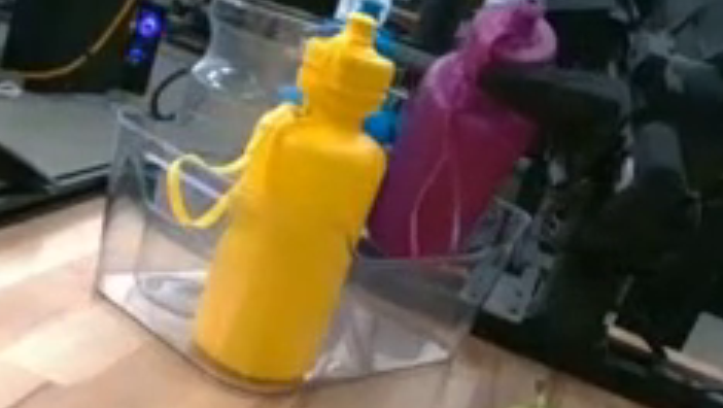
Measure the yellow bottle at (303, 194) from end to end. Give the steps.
True size ≈ 19.3 cm
Opposite edges: (240, 376), (366, 18)
Size in the image = √((366 - 240)² + (376 - 18)²) = 380 px
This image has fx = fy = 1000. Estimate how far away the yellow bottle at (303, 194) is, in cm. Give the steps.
Depth = focal length · true size / size in the image = 1000 · 19.3 / 380 = 50.8 cm
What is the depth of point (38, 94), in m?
4.168
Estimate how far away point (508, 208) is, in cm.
62.0
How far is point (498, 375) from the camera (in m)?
0.678
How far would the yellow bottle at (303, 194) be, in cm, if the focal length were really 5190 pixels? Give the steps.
Depth = focal length · true size / size in the image = 5190 · 19.3 / 380 = 263.6 cm
